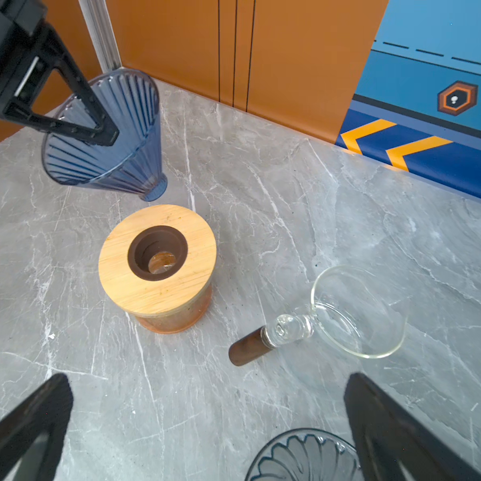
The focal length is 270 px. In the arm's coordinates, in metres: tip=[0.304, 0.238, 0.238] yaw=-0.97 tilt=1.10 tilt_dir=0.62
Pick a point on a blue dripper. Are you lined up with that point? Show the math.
Blue dripper: at (132, 85)
Going straight down, the gripper lands at: (219, 424)
Offset right in the picture ≈ -0.061 m
Offset up in the picture ≈ 0.203 m
Picture right, in the arm's axes = (cos(yaw), sin(yaw)) = (cos(-0.97), sin(-0.97)) = (0.565, -0.825)
Picture up, in the arm's axes = (-sin(yaw), cos(yaw)) = (0.825, 0.565)
Move = offset right × picture right + offset up × picture up = -0.061 × (0.565, -0.825) + 0.203 × (0.825, 0.565) = (0.133, 0.165) m
Goal = tip + move = (0.304, 0.238) + (0.133, 0.165) = (0.437, 0.403) m
Length of the move = √(0.133² + 0.165²) = 0.212 m
Lined up (within 0.02 m)? 0.212 ≥ 0.02, so no
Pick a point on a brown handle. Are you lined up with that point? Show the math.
Brown handle: at (249, 346)
Going straight down, the gripper lands at: (219, 424)
Offset right in the picture ≈ 0.030 m
Offset up in the picture ≈ 0.053 m
Picture right, in the arm's axes = (cos(yaw), sin(yaw)) = (cos(-0.97), sin(-0.97)) = (0.565, -0.825)
Picture up, in the arm's axes = (-sin(yaw), cos(yaw)) = (0.825, 0.565)
Move = offset right × picture right + offset up × picture up = 0.030 × (0.565, -0.825) + 0.053 × (0.825, 0.565) = (0.061, 0.005) m
Goal = tip + move = (0.304, 0.238) + (0.061, 0.005) = (0.365, 0.243) m
Length of the move = √(0.061² + 0.005²) = 0.061 m
Lined up (within 0.02 m)? 0.061 ≥ 0.02, so no
